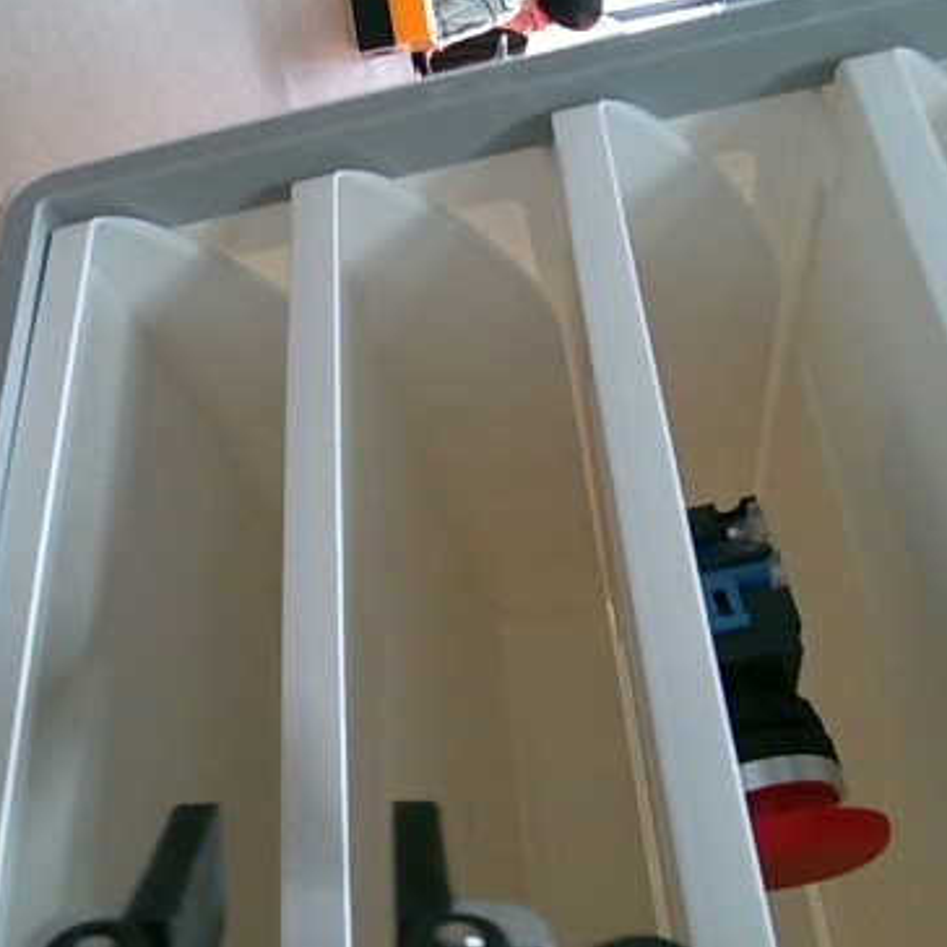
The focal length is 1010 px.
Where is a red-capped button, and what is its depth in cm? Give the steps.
Position in the image: (779, 742)
Edges: (737, 504), (833, 877)
Size in pixels = √((833 − 737)² + (877 − 504)²) = 385 px
True size ≈ 7.9 cm
Depth = focal length × true size / size in pixels = 1010 × 7.9 / 385 = 20.7 cm
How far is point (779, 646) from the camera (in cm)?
20.4
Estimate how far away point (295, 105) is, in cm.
62.7
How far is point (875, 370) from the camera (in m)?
0.23
